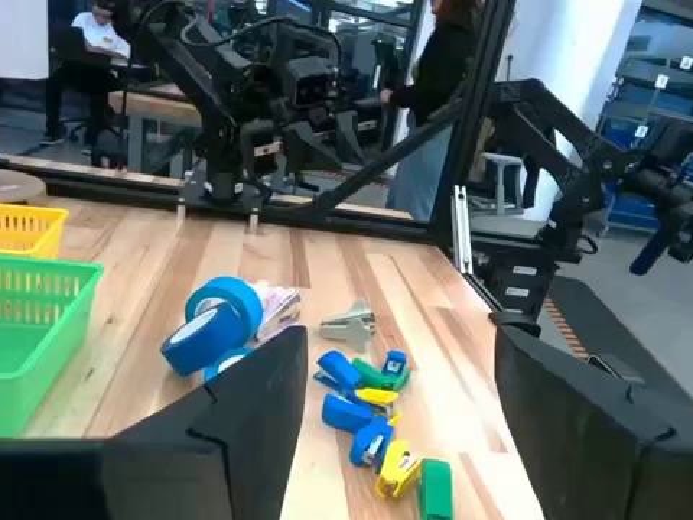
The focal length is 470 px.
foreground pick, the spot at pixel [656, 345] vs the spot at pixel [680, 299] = the spot at pixel [656, 345]
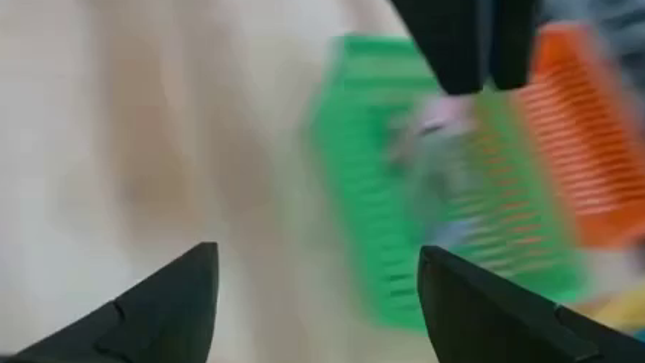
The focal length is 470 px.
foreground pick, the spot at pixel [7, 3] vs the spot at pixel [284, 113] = the spot at pixel [7, 3]
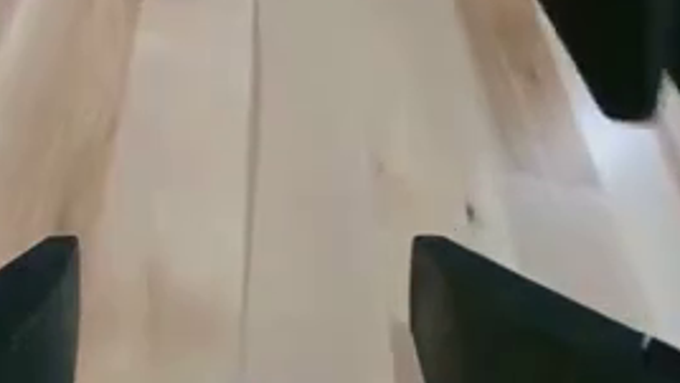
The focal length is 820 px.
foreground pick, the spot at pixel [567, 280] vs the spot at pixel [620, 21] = the spot at pixel [620, 21]
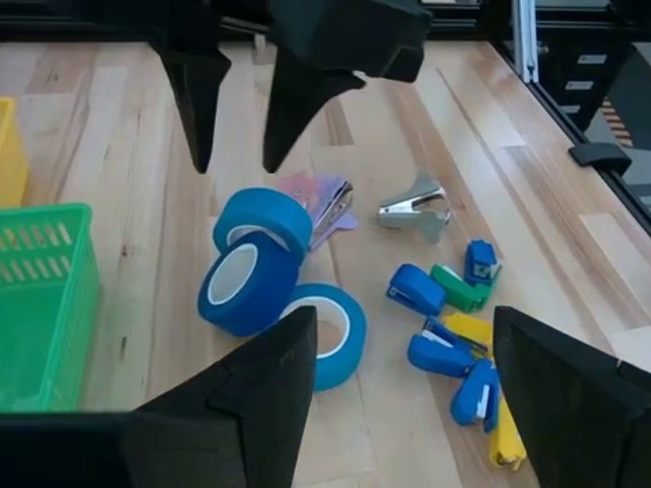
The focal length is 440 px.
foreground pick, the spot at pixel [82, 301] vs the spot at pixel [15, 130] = the spot at pixel [82, 301]
